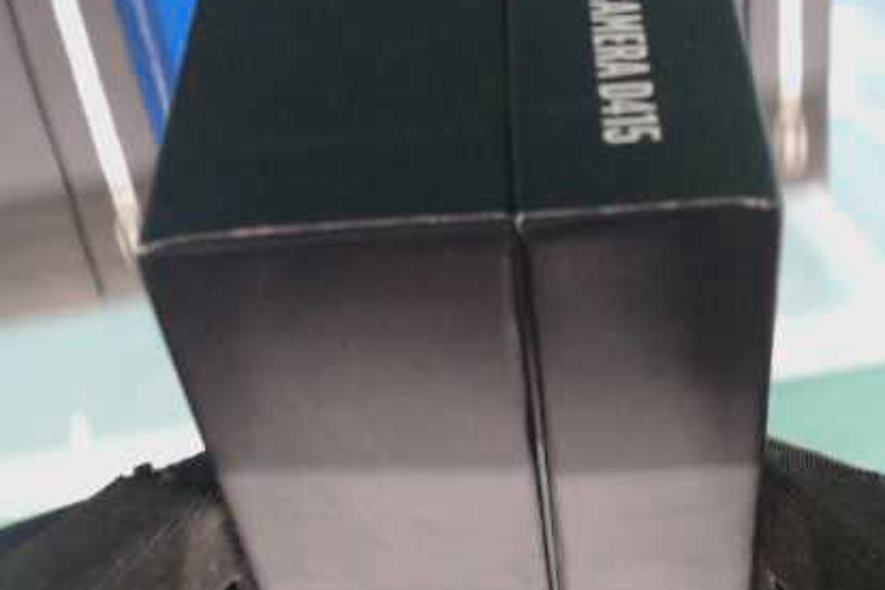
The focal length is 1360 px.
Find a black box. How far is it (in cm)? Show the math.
Position in the image: (458, 261)
Endpoints: (189, 387), (764, 387)
Span in pixels = 764 - 189 = 575 px
Actual span ≈ 5.1 cm
Depth = focal length · actual span / span in pixels = 1360 · 5.1 / 575 = 12.1 cm
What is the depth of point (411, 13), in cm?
12.7
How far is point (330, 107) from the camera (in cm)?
11.8
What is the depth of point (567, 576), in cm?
13.9
